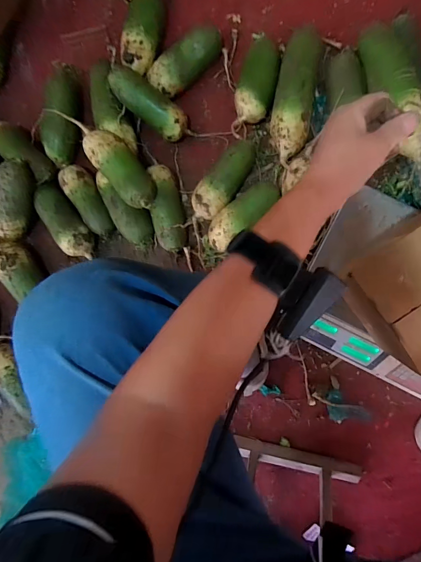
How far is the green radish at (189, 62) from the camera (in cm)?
69.3
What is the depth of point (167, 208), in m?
0.656
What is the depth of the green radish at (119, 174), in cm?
63.3
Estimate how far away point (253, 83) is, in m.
0.630
